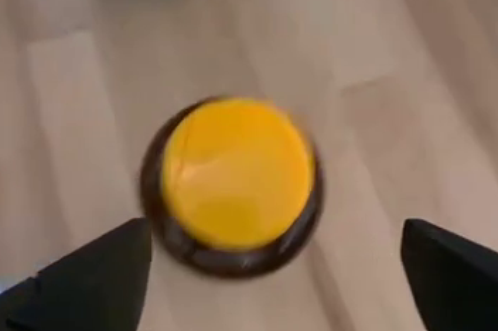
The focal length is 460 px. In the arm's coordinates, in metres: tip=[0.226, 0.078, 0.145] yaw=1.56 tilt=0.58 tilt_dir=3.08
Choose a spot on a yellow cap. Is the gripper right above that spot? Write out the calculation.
Yellow cap: at (235, 183)
Where the gripper would land: (269, 239)
Error right in the picture ≈ -0.010 m
Error up in the picture ≈ 0.017 m
Picture right, in the arm's axes = (cos(yaw), sin(yaw)) = (cos(1.56), sin(1.56)) = (0.011, 1.000)
Picture up, in the arm's axes = (-sin(yaw), cos(yaw)) = (-1.000, 0.011)
Move = error right × picture right + error up × picture up = -0.010 × (0.011, 1.000) + 0.017 × (-1.000, 0.011) = (-0.017, -0.010) m
New position = tip + move = (0.226, 0.078) + (-0.017, -0.010) = (0.209, 0.068) m
Length of the move = √((-0.017)² + (-0.010)²) = 0.01972 m
Lined up (within 0.02 m)? 0.01972 < 0.02, so yes
